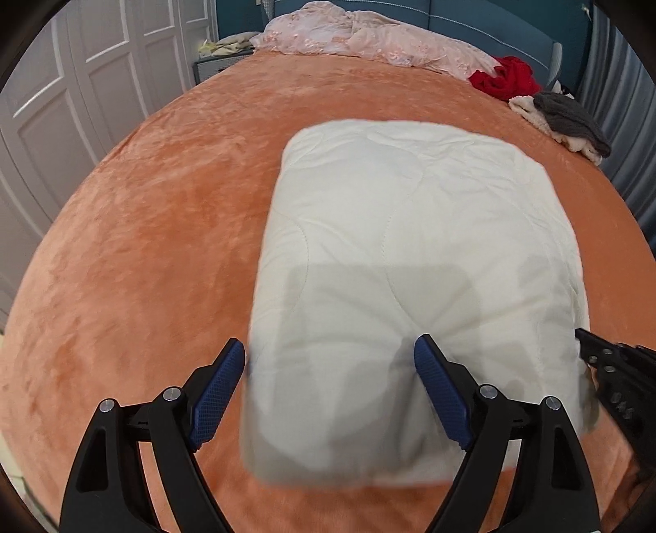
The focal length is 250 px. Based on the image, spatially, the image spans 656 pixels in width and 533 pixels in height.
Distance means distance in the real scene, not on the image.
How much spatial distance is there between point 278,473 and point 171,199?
282 millimetres

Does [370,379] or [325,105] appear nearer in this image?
[370,379]

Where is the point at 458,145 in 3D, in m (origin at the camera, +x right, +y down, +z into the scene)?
(0.124, -0.125, 0.201)

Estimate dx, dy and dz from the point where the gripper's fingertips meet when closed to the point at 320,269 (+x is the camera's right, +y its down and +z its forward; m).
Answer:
(-0.005, -0.038, 0.002)

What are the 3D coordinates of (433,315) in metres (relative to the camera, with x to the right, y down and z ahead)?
(0.056, 0.022, 0.128)

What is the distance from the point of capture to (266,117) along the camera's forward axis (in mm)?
361

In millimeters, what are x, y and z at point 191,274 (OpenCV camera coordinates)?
(-118, 0, 194)

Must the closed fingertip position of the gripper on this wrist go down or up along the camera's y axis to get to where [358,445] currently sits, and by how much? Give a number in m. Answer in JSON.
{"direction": "down", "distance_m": 0.041}

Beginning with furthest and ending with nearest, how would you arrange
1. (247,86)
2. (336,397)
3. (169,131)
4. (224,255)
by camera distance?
(247,86), (169,131), (224,255), (336,397)

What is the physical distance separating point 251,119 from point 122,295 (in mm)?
340

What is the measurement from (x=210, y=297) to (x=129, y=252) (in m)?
0.120

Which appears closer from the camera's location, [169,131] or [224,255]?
[224,255]

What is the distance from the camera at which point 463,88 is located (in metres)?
0.660

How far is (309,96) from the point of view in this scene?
427mm

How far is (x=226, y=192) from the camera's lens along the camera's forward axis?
9.84 inches

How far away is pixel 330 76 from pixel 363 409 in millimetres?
737

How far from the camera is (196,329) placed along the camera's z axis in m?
0.170

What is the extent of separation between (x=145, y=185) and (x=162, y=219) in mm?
93

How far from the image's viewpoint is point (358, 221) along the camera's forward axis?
14.8cm

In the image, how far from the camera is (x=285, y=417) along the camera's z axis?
0.326 feet

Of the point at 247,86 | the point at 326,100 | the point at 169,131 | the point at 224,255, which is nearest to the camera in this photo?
the point at 224,255

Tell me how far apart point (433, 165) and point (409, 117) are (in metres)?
0.303

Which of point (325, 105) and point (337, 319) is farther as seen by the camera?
point (325, 105)

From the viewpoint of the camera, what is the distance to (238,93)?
1.453 feet

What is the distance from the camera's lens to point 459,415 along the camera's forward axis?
65 mm

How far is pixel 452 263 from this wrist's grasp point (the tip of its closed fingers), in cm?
8.6

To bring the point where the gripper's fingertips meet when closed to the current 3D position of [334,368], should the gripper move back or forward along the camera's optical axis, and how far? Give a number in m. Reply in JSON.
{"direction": "back", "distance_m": 0.023}
